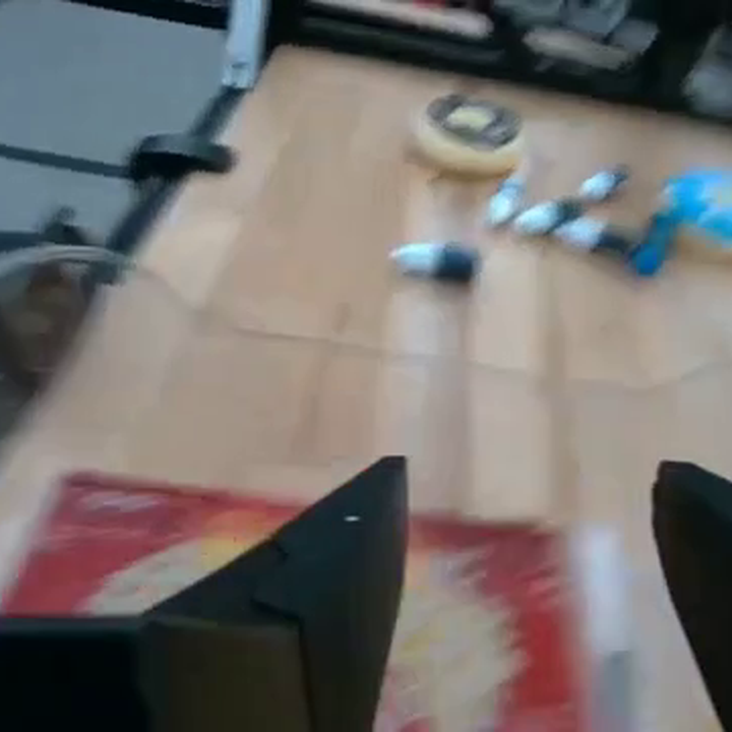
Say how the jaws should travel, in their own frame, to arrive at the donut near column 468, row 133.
9mm left, 50mm up, 406mm forward
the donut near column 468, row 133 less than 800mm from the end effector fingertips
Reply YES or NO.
YES
